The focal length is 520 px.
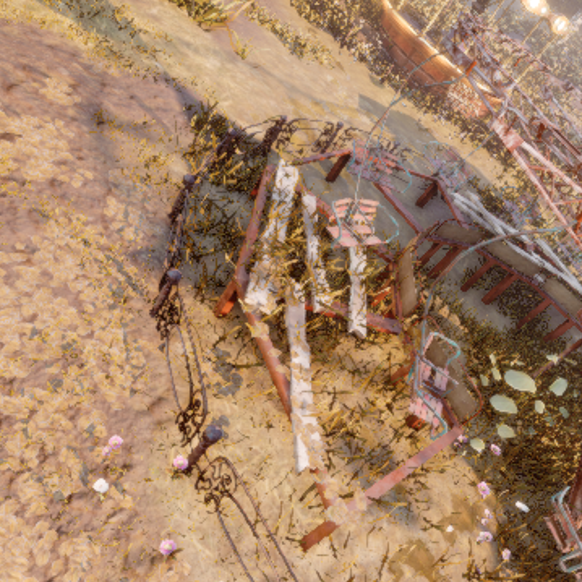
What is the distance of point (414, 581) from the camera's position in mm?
5457

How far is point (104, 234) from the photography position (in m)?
6.84

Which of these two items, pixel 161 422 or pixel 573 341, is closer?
pixel 161 422

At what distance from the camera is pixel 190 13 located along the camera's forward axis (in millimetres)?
13799

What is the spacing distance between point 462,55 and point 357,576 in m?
6.58

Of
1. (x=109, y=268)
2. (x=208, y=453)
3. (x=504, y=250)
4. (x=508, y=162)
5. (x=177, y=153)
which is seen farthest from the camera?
(x=508, y=162)

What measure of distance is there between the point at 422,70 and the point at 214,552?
2367cm

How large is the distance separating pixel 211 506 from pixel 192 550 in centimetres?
47

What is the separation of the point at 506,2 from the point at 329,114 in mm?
56489

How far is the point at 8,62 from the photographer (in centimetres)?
840

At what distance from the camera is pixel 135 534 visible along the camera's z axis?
4415 mm

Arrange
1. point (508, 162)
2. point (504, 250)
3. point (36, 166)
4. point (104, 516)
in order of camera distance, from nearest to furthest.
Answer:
point (104, 516) < point (36, 166) < point (504, 250) < point (508, 162)

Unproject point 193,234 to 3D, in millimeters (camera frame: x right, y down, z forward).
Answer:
(-1380, -774, 7771)

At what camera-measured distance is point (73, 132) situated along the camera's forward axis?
800cm

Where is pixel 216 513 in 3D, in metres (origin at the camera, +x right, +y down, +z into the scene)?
(-0.72, 2.19, 4.92)

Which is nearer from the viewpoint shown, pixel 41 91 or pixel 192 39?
pixel 41 91

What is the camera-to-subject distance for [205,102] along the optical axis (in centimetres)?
1102

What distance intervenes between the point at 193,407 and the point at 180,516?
102cm

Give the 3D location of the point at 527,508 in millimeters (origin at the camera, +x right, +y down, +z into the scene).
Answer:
(3328, 3060, 6790)

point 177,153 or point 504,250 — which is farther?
point 504,250

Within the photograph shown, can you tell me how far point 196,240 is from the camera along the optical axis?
25.3 feet

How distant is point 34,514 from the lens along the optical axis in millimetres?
4126

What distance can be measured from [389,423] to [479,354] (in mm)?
2965
